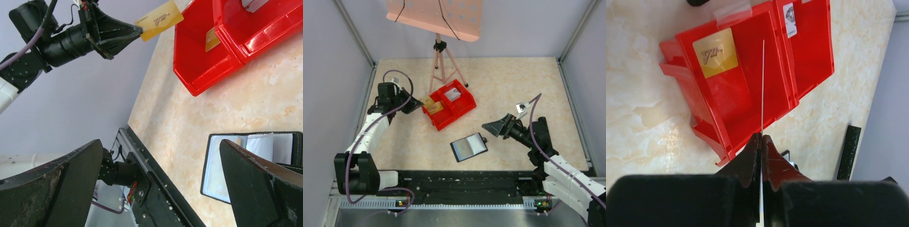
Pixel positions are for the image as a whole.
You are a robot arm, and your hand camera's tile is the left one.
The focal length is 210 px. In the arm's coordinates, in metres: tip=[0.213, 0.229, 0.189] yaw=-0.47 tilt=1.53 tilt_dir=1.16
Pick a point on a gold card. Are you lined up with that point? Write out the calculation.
Gold card: pixel (159, 20)
Going straight down, the gripper lands at: (294, 184)
Gap right in the picture: about -0.062 m
Gap up in the picture: about 0.296 m
Picture right, in the arm's axes = (cos(yaw), sin(yaw)) = (cos(-0.47), sin(-0.47)) = (0.892, -0.453)
Picture up, in the arm's axes = (-sin(yaw), cos(yaw)) = (0.453, 0.892)
Move = gap right * picture right + gap up * picture up = -0.062 * (0.892, -0.453) + 0.296 * (0.453, 0.892) = (0.079, 0.292) m
Goal = tip + move = (0.213, 0.229) + (0.079, 0.292) = (0.292, 0.521) m
Length of the move = sqrt(0.079^2 + 0.292^2) = 0.302 m
Lined up (within 0.02 m)? 0.302 >= 0.02, so no
